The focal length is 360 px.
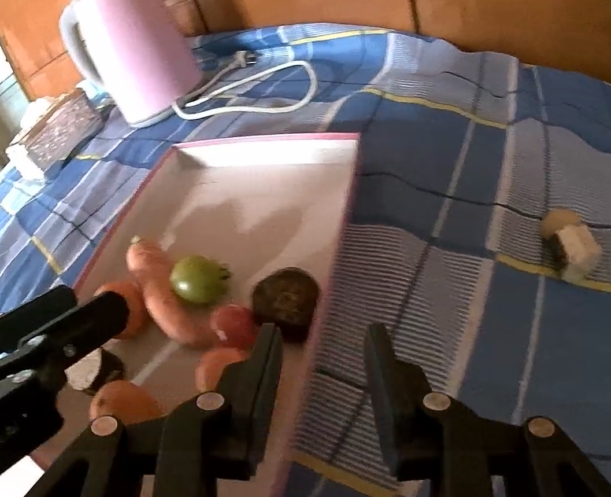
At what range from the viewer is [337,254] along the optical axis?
0.669 ft

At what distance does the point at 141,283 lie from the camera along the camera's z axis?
22.0cm

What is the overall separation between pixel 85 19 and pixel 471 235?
0.54 meters

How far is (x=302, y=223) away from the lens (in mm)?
258

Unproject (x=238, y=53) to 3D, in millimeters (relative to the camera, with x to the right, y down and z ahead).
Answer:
(-114, -319, 515)

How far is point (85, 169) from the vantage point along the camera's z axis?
1.497 ft

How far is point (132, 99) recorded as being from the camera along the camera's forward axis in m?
0.45

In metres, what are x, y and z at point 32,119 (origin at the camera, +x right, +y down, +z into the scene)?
(-0.492, -0.223, 0.463)

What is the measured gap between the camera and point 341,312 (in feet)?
0.67

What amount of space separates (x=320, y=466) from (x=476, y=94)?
0.34 meters

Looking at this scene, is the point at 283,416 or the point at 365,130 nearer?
the point at 283,416

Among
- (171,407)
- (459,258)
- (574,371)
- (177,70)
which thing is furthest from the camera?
(177,70)

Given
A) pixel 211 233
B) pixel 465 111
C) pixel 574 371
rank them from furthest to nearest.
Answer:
pixel 465 111, pixel 211 233, pixel 574 371

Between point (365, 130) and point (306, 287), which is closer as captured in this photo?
point (306, 287)

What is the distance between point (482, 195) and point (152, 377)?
0.859 ft

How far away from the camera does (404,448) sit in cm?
6.8

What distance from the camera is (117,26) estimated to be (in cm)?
36.5

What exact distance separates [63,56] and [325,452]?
1.21 metres

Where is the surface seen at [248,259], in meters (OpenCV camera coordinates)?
(-0.040, 0.008, 0.248)

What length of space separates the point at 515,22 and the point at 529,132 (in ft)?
0.67

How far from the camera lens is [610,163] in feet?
0.72

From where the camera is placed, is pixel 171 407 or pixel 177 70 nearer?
pixel 171 407

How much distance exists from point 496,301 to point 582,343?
0.06 m
